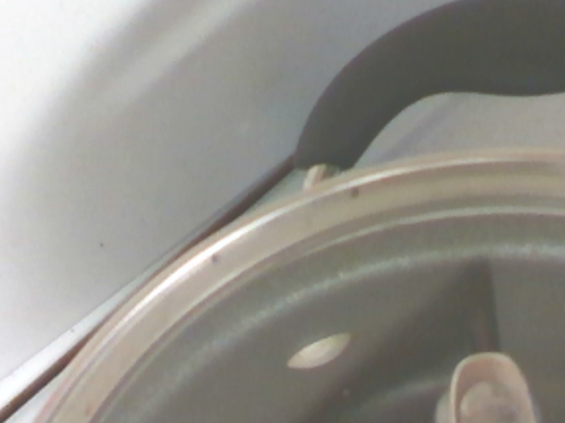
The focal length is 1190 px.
[request] Tell me how far it is between the surface at (87, 183) and the surface at (6, 219).
[reply] 0.7 in
[request] Compute the depth of the surface at (36, 109) in camera coordinates.
[reply] 8.4 in
[request] Length of the straight line joining the surface at (115, 97) and the surface at (4, 384)?
[reply] 3.3 in
[request] I'd like the distance from the camera to the surface at (115, 97).
[reply] 8.9 in
